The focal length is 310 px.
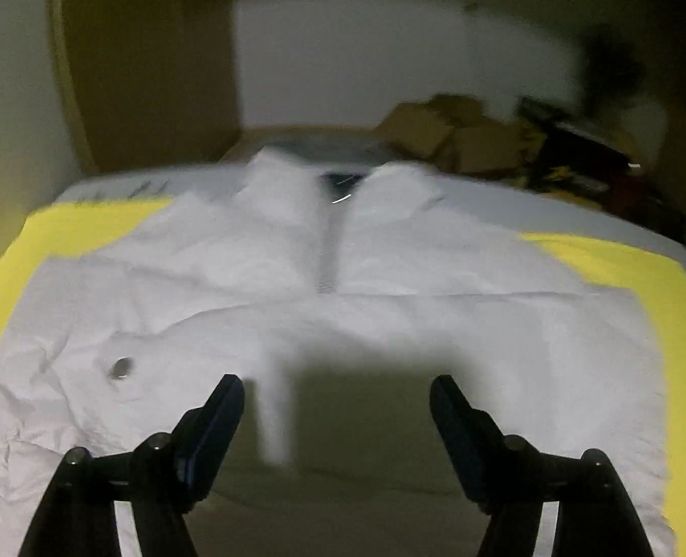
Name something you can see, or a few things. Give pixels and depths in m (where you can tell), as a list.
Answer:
- large white jacket (440, 328): 0.164 m
- yellow blanket (645, 287)

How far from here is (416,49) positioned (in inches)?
45.40

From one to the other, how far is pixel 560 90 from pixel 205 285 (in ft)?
5.980

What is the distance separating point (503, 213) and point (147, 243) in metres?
0.345

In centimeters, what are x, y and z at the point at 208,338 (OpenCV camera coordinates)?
(-7.2, 3.2, 15.6)

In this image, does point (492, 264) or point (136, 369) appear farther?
point (492, 264)

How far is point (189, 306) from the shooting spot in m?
0.167

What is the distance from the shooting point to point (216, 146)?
130.0 cm

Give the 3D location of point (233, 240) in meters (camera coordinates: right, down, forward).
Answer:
(-0.073, -0.026, 0.201)

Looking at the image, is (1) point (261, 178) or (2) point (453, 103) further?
(2) point (453, 103)

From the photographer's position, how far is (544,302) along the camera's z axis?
17.9 centimetres

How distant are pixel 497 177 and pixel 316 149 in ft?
2.582

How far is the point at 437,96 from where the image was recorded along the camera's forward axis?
1.119m

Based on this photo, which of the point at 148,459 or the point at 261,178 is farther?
the point at 261,178

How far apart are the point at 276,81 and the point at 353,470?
1.666m

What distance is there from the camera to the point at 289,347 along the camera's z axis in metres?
0.157

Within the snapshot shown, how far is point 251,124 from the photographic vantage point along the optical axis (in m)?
1.519

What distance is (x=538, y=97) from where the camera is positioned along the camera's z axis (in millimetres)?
1092
